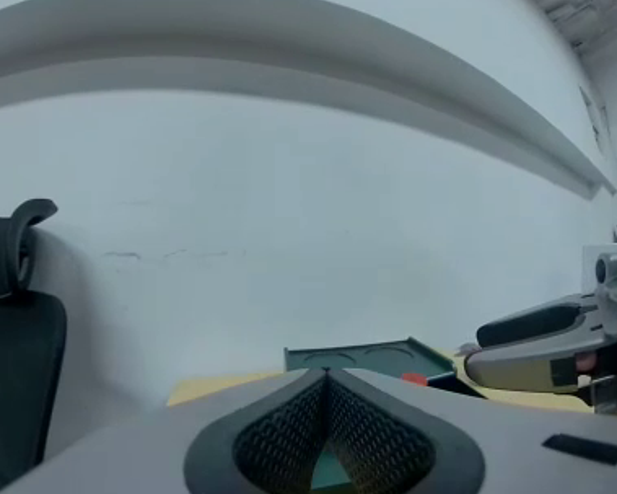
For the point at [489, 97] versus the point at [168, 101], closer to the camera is the point at [168, 101].
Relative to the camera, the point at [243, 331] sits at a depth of 47.1 cm.
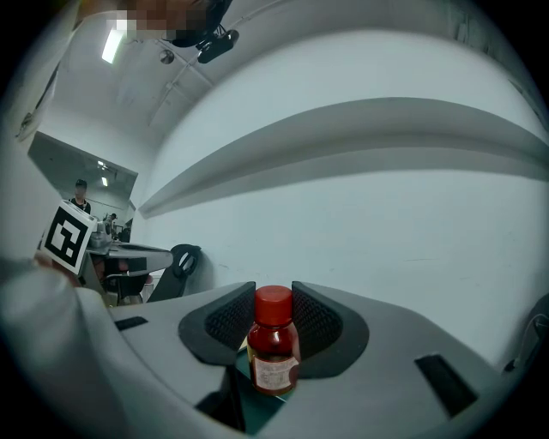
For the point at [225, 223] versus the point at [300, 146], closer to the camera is the point at [300, 146].
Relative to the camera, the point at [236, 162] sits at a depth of 61.1 cm.
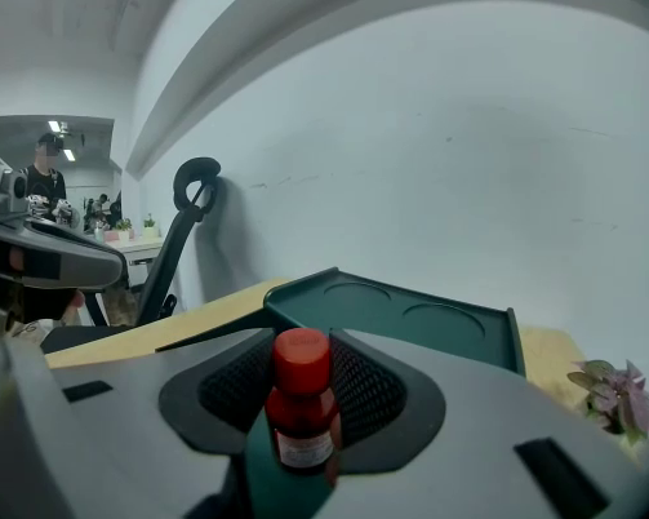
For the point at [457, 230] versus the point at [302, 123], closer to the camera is the point at [457, 230].
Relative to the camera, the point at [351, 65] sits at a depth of 28.8 cm.
